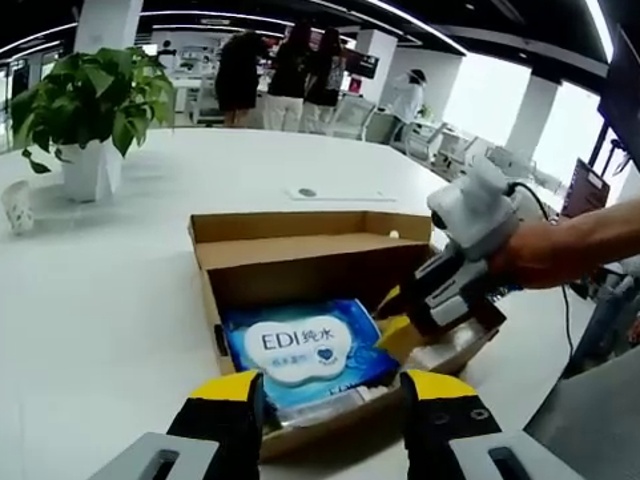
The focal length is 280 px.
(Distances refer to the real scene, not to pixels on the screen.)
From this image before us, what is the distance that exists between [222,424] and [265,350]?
191 mm

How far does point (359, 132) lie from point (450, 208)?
110.89 inches

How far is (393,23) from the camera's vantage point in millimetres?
4790

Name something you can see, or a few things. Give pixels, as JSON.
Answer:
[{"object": "white desk", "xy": [59, 319]}, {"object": "potted plant", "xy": [85, 107]}]

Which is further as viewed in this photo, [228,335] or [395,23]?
[395,23]

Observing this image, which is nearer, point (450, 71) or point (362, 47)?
point (450, 71)

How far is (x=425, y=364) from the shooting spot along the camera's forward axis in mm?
227

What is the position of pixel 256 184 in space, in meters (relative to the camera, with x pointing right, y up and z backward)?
(-0.145, 0.127, -0.619)

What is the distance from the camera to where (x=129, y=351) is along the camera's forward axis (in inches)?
8.98

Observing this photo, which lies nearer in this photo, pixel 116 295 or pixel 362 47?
pixel 116 295

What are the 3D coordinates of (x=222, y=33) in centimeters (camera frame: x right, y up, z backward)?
(-233.8, 484.8, -500.1)

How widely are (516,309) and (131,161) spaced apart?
0.963 meters

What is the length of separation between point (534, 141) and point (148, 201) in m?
5.552

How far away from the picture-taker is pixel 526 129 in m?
3.820

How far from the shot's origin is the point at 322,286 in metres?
0.311

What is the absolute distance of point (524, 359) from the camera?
0.324 metres

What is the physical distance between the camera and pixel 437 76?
519.4cm

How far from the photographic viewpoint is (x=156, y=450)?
1.93 inches
